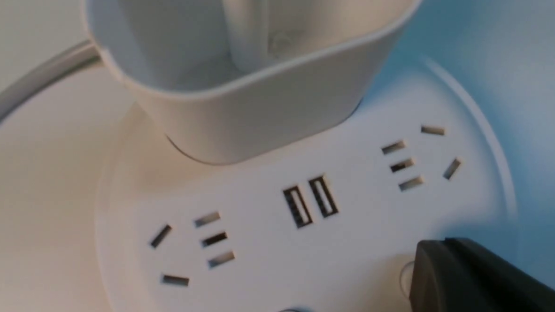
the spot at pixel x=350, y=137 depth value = 14.5 centimeters
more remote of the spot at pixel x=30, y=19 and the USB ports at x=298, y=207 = The spot at pixel x=30, y=19
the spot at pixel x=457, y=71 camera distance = 17.9 centimeters
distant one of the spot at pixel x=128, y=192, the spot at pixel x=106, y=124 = The spot at pixel x=106, y=124
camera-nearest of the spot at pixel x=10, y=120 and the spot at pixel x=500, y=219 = The spot at pixel x=500, y=219
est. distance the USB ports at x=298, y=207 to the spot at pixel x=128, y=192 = 5.6 centimeters
